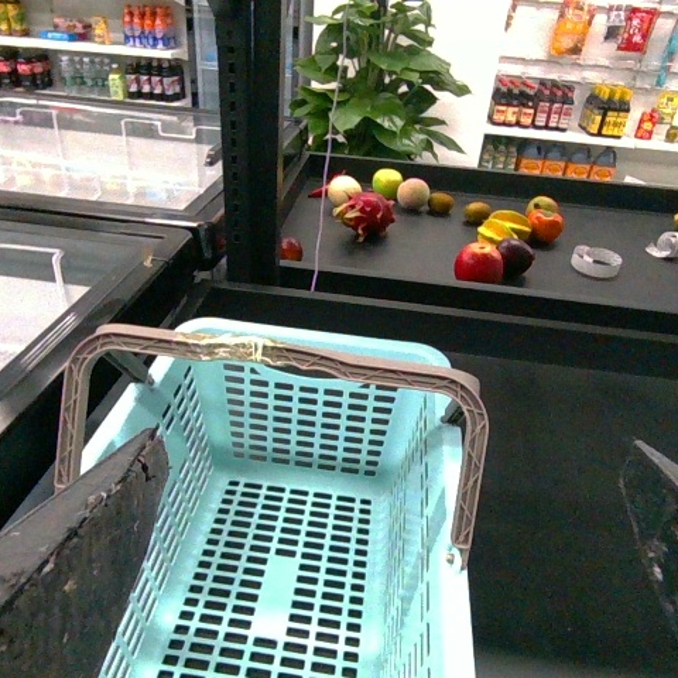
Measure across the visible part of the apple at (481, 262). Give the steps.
Physical span ≈ 9.5 cm
Edges: (455, 262), (503, 262)
Apparent span = 503 − 455 = 48 px
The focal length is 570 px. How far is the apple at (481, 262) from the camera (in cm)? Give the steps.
Distance = focal length × physical span ÷ apparent span = 570 × 9.5 ÷ 48 = 112.8 cm
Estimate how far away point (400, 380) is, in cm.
35.9
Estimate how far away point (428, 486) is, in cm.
47.8
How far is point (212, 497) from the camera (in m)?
0.653
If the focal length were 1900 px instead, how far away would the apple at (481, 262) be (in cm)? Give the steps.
Distance = focal length × physical span ÷ apparent span = 1900 × 9.5 ÷ 48 = 376.0 cm
